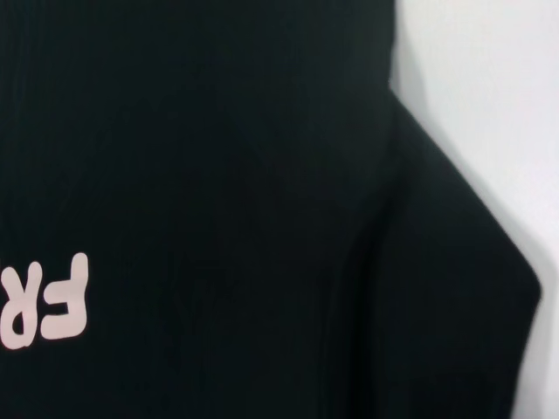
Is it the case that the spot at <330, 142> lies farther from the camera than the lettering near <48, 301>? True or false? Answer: false
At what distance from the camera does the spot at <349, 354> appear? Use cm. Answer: It's 22.3 centimeters away.
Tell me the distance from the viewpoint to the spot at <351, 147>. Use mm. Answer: Depth: 246 millimeters.
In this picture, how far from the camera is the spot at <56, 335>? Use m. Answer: The depth is 0.298 meters.
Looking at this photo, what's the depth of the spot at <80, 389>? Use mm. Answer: 281 millimeters or so.
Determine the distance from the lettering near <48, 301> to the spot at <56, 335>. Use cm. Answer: Close to 2.2 centimeters.
